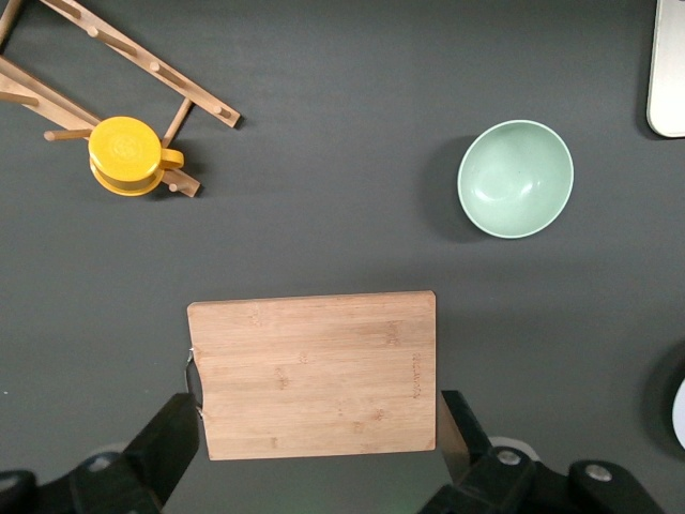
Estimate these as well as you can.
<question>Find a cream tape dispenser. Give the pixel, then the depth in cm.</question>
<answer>I don't see the cream tape dispenser anywhere in the frame.</answer>
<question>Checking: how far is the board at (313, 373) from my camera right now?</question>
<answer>57.4 cm</answer>
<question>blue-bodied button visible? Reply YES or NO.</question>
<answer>NO</answer>
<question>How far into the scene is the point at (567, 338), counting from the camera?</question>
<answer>58.1 cm</answer>
